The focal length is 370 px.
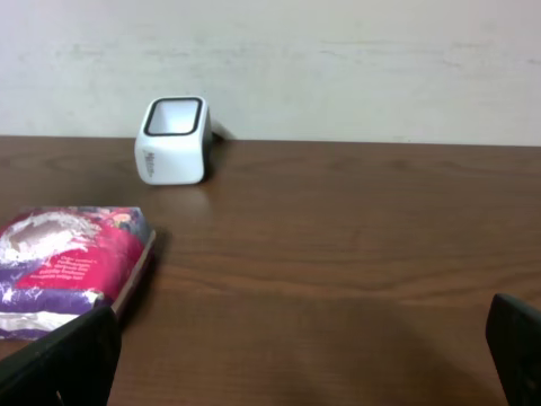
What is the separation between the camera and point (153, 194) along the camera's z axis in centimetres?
48.6

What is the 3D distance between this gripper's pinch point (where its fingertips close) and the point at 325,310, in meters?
0.22

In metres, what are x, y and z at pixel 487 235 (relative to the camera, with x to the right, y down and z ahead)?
(0.232, 0.034, 0.373)

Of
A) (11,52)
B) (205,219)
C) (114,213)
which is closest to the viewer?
(114,213)

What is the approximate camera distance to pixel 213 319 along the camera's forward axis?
1.002ft

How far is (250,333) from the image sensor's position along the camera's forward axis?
292 millimetres

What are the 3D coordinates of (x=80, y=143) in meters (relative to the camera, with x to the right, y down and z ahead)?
(-0.324, -0.102, 0.647)

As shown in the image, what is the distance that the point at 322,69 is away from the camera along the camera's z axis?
54.2 cm

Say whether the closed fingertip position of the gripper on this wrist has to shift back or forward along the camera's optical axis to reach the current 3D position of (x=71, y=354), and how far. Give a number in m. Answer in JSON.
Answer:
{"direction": "back", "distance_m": 0.017}

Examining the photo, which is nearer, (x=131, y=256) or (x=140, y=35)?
(x=131, y=256)

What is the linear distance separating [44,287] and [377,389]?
244 mm

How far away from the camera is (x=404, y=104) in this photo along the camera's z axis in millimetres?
548

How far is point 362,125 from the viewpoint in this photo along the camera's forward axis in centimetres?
57.8

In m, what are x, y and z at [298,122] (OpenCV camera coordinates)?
(0.046, -0.131, 0.592)

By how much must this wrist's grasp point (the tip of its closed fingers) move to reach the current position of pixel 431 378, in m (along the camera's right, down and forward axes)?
(0.105, 0.088, 0.152)

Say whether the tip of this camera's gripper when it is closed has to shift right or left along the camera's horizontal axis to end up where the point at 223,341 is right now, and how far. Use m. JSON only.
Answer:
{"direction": "left", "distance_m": 0.042}

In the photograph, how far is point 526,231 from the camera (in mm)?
373

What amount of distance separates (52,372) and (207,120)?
0.48 metres

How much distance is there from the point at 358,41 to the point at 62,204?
45.4 centimetres

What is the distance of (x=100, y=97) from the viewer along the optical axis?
24.74 inches

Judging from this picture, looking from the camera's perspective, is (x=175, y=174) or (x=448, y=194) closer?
(x=448, y=194)

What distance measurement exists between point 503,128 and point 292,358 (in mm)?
498

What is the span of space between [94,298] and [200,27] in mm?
427

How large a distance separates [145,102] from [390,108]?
0.40 meters

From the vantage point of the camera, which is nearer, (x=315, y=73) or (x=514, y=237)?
(x=514, y=237)

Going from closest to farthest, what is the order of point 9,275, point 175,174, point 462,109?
1. point 9,275
2. point 175,174
3. point 462,109

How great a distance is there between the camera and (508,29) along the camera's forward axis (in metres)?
0.47
